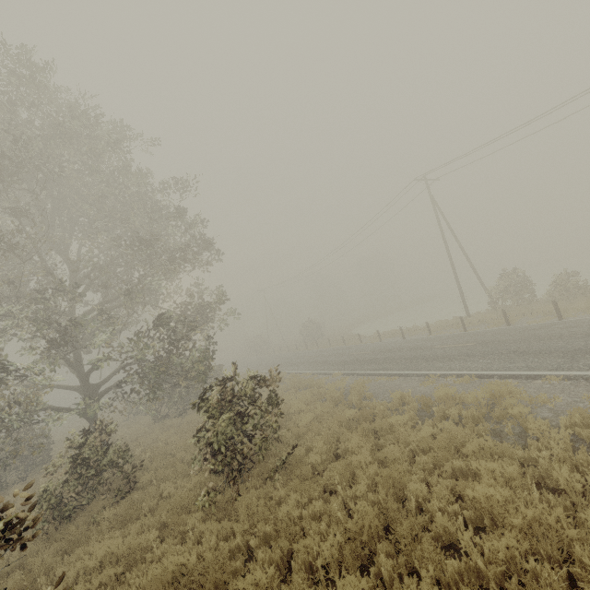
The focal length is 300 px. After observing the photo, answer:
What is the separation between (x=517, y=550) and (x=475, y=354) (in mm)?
10156

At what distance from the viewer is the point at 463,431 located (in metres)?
6.74

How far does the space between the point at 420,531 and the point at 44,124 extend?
1990 centimetres

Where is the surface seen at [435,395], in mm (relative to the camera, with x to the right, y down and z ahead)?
(4233, 3040, 8883)

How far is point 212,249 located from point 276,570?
15534 millimetres

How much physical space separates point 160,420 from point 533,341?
67.9 feet

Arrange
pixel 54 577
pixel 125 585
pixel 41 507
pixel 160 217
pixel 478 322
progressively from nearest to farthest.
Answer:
pixel 125 585 → pixel 54 577 → pixel 41 507 → pixel 160 217 → pixel 478 322

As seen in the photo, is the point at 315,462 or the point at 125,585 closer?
the point at 125,585

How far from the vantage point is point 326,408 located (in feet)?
38.0

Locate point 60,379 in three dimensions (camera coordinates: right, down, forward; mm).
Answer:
(-7518, 2703, 9453)

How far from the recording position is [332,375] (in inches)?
690

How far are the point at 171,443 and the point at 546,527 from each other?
14093mm

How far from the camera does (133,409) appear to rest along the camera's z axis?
78.2 ft

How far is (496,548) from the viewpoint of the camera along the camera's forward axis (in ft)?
13.0

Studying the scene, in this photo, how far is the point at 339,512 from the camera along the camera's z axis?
5547mm

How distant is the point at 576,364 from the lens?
8.78 meters

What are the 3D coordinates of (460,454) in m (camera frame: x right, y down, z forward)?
(3.50, 3.36, 6.24)

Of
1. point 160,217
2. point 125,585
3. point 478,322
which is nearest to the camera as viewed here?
point 125,585

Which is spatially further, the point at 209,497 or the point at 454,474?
the point at 209,497

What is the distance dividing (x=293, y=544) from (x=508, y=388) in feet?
24.2

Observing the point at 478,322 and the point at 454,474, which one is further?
the point at 478,322

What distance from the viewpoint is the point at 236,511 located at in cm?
670
